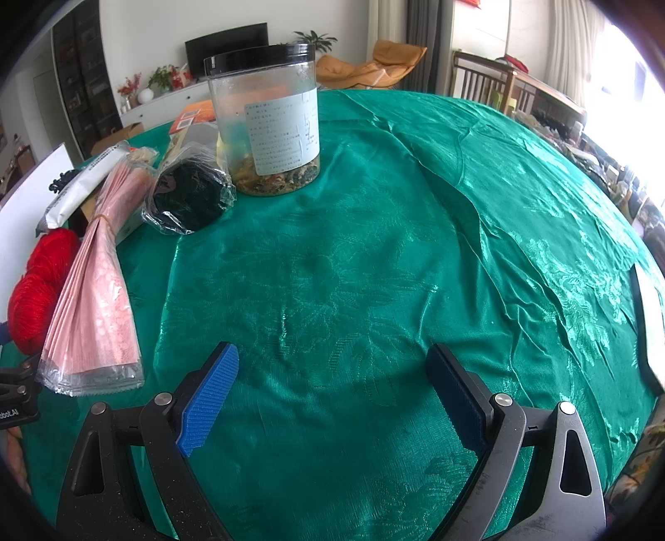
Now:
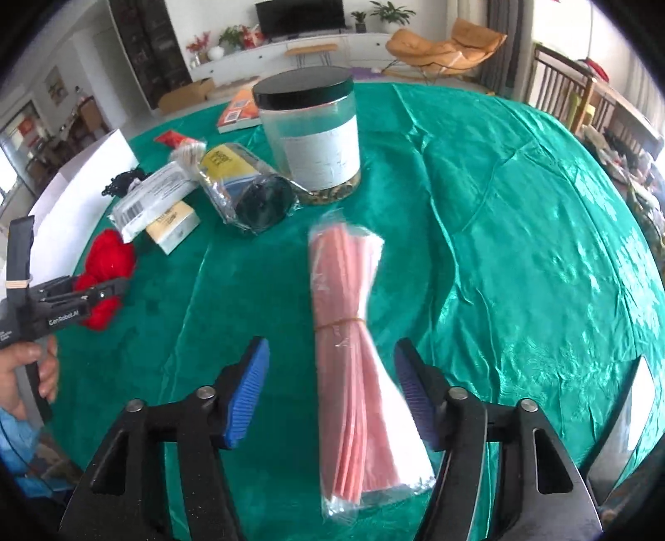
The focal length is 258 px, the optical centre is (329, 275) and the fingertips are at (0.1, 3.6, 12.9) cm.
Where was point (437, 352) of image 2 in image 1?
[495, 280]
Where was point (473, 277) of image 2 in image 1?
[487, 217]
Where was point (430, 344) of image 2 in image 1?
[487, 274]
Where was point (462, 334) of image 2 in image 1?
[506, 262]
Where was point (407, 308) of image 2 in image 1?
[448, 249]
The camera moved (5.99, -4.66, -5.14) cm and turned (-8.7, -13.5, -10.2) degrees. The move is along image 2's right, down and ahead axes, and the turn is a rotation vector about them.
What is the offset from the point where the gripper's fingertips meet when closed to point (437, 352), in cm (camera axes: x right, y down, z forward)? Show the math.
Same point in image 1: (495, 280)
Lens distortion: too large to triangulate
Depth ≈ 16.5 cm
Right of the camera ≈ 7.6 cm
Down from the camera ≈ 5.4 cm
Offset = (right, down, depth) − fingertips = (7.6, 5.4, 16.5) − (0.1, 3.6, 12.9) = (7.5, 1.8, 3.6) cm
Between the fingers? no
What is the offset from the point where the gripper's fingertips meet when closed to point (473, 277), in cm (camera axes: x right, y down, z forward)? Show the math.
Same point in image 1: (487, 217)
Lens distortion: too large to triangulate
Depth ≈ 19.0 cm
Right of the camera ≈ 12.0 cm
Down from the camera ≈ 0.1 cm
Offset = (right, down, depth) − fingertips = (12.0, 0.1, 19.0) − (0.1, 3.6, 12.9) = (11.9, -3.5, 6.1) cm
Between the fingers? no
